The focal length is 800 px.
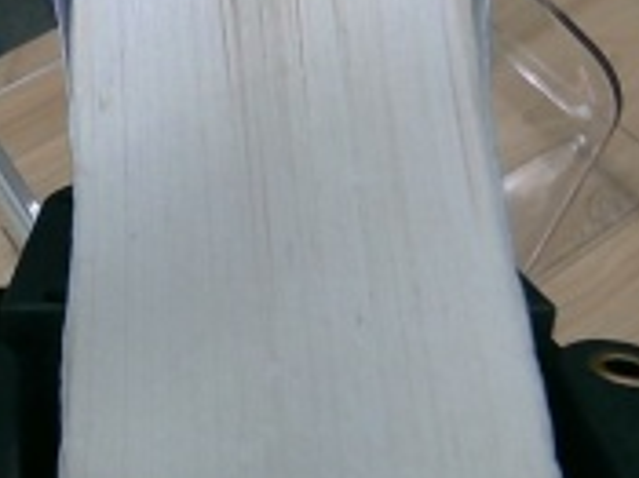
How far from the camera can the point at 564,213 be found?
1.167ft

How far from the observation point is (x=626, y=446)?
0.072 metres

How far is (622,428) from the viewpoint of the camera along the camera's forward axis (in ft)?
0.244

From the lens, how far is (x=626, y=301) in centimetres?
33.8

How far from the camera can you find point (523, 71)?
0.398 metres

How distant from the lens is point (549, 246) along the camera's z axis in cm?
34.8

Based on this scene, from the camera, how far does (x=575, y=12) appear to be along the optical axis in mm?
421
